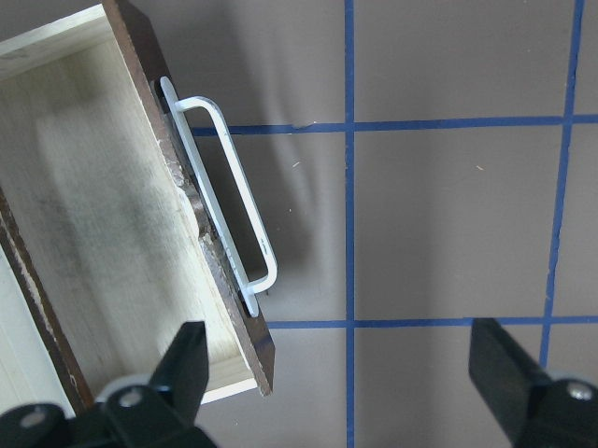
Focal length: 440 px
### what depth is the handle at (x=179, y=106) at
around 329 mm

